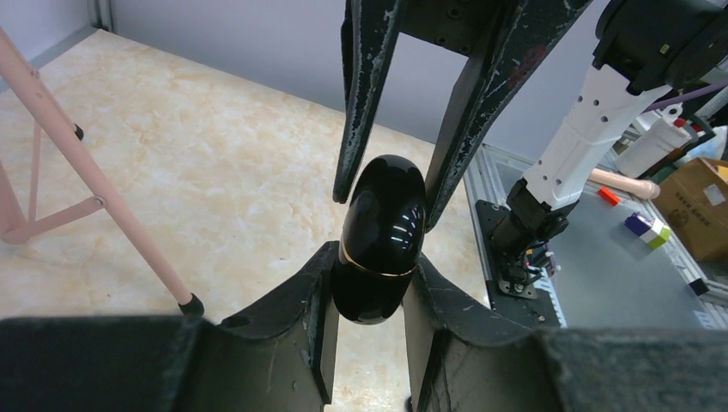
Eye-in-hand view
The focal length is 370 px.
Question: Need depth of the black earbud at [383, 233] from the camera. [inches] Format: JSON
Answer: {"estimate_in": 4.0}

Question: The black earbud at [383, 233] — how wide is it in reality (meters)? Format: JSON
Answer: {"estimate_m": 0.023}

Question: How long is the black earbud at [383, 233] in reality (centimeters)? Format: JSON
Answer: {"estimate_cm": 5.4}

